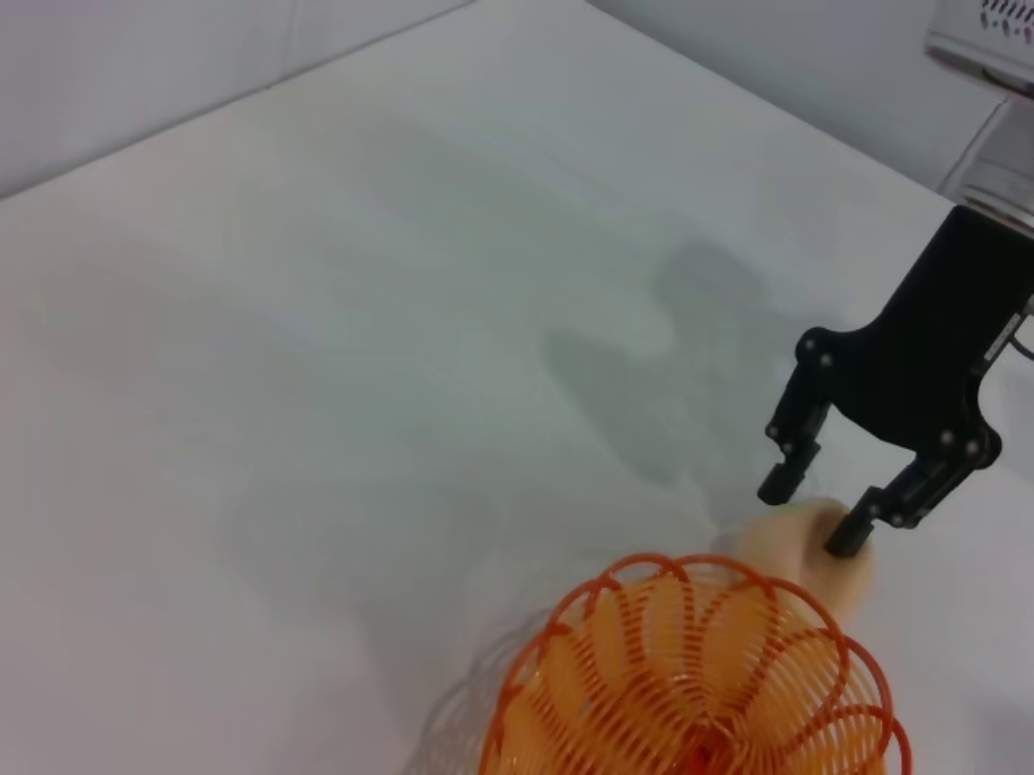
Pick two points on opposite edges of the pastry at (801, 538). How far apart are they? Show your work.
Real span ≈ 5.4 cm
Opposite edges: (764, 515), (870, 581)
Span in the image = √((870 − 764)² + (581 − 515)²) = 125 px
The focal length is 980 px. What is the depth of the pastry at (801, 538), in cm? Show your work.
Distance = focal length × real span / span in the image = 980 × 5.4 / 125 = 42.3 cm
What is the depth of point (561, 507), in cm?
43.2
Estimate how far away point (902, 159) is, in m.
0.817
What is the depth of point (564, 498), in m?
0.437
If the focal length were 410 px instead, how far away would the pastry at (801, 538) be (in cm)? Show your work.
Distance = focal length × real span / span in the image = 410 × 5.4 / 125 = 17.7 cm
